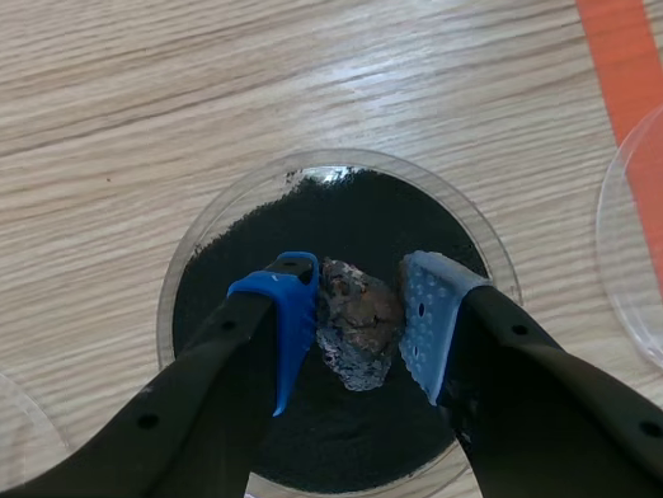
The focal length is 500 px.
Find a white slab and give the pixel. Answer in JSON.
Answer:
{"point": null}
